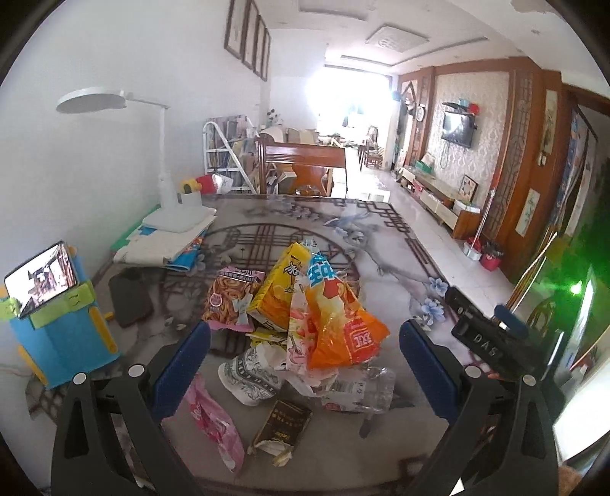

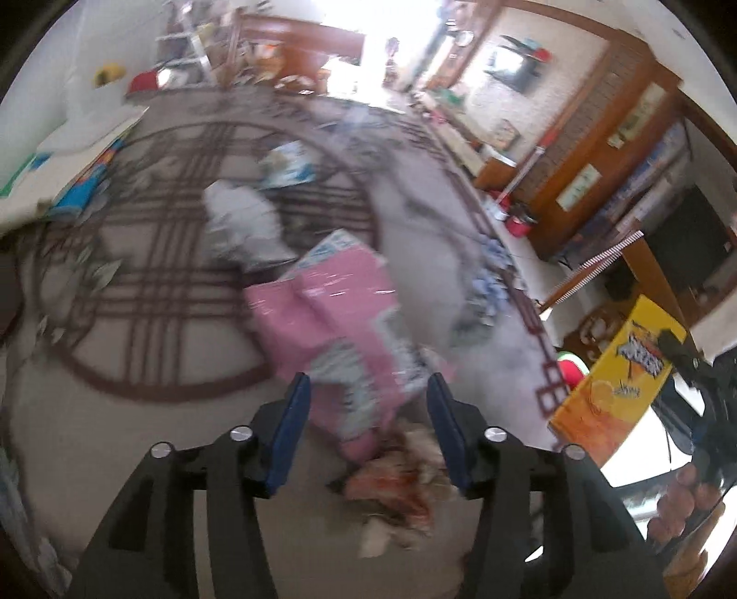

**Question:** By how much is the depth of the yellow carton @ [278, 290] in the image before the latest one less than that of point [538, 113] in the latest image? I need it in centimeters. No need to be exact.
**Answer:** 153 centimetres.

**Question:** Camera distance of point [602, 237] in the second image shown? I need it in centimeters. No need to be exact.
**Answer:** Approximately 181 centimetres.

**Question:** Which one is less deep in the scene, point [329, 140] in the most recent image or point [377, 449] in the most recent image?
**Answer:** Point [377, 449] in the most recent image.

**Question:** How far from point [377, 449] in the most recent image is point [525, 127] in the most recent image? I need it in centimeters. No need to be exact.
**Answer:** Approximately 306 centimetres.

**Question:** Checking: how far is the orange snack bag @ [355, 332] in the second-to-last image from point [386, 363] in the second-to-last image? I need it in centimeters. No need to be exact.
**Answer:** Approximately 13 centimetres.

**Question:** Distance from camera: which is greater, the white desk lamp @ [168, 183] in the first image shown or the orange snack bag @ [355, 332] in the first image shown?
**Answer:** The white desk lamp.

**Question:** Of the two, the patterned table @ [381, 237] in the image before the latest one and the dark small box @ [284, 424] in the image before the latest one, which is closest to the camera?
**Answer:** The dark small box.

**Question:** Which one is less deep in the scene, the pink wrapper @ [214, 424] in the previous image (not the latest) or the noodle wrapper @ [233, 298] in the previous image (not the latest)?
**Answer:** The pink wrapper.

